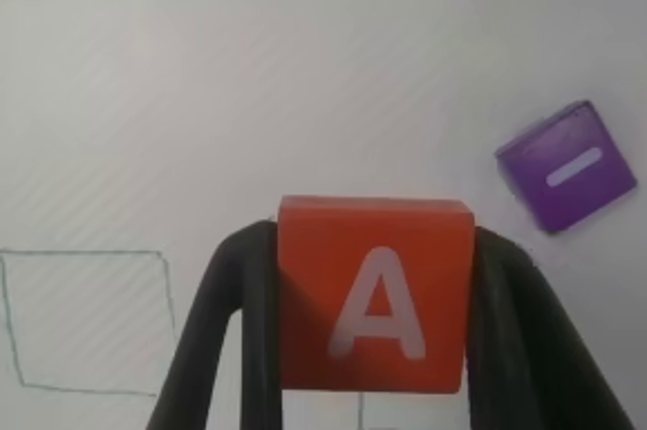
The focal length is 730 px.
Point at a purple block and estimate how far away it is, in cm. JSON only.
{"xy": [565, 164], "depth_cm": 21.2}
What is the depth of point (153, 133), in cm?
23.4
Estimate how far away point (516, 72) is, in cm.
22.4
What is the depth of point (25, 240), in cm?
24.3
